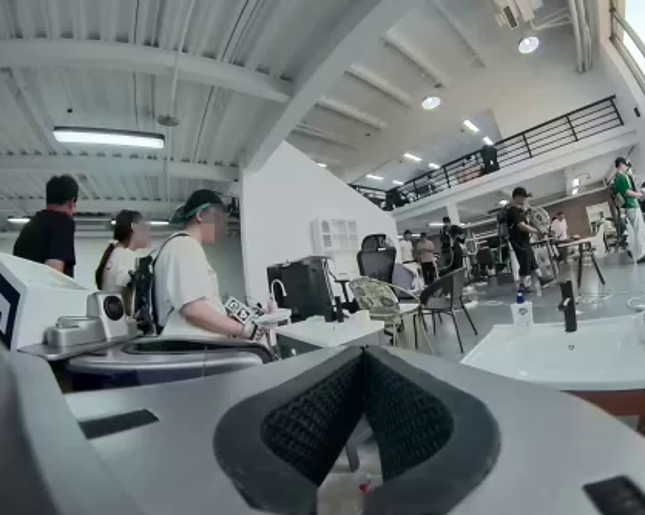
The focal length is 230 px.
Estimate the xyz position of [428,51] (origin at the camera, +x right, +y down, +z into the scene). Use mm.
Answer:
(2442, -5124, 4117)

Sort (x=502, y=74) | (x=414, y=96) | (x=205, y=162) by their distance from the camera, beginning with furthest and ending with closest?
(x=414, y=96)
(x=502, y=74)
(x=205, y=162)

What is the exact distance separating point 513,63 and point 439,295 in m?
6.898

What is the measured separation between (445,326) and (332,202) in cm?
344.7

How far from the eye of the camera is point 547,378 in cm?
36.5

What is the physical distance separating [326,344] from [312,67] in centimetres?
197.8

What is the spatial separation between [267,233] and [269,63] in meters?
2.211

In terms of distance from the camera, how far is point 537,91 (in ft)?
11.312

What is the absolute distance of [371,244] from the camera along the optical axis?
2.305 m

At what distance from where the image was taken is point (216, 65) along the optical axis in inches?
58.26

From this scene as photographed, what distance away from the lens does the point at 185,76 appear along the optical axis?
1426 millimetres

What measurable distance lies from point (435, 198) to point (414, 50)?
4254mm

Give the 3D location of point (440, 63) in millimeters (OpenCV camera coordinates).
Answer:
(2961, -5150, 4455)

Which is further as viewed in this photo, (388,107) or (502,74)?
(388,107)

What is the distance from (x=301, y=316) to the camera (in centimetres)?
306.0

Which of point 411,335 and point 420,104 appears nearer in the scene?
point 411,335

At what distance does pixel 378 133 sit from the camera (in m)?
7.803

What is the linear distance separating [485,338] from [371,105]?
773.6cm

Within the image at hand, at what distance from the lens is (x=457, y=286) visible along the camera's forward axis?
175.8 centimetres

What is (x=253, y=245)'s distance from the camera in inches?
124.20

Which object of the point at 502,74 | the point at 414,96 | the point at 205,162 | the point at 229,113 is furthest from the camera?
the point at 414,96

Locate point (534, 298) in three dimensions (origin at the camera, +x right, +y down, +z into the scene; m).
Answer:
(2.757, 0.624, 2.327)

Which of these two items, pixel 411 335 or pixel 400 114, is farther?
pixel 400 114
